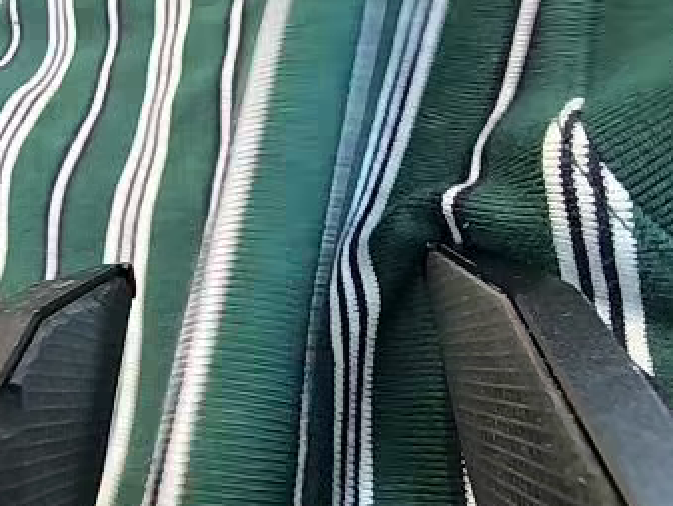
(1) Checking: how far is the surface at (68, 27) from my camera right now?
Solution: I'd estimate 0.160 meters.
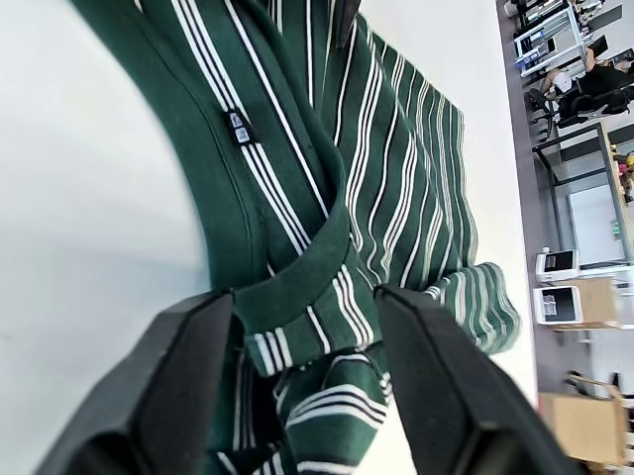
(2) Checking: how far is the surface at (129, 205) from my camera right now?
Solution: I'd estimate 0.117 meters.
